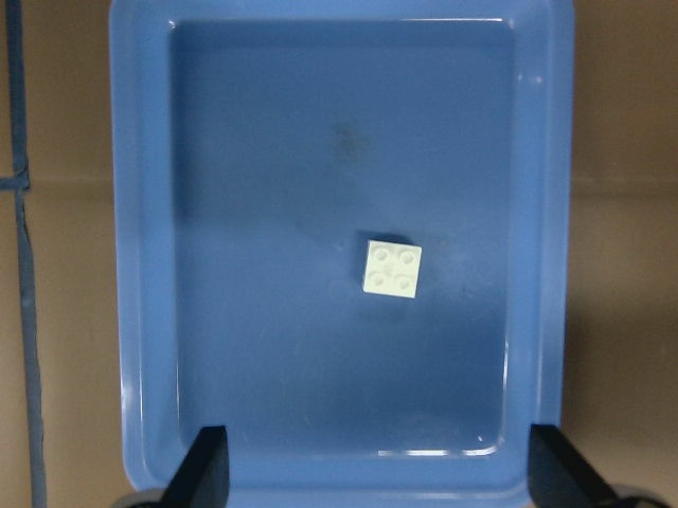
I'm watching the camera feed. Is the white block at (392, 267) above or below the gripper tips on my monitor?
above
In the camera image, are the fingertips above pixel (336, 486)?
yes
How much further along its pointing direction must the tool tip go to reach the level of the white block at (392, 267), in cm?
approximately 14 cm
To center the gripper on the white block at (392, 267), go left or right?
right
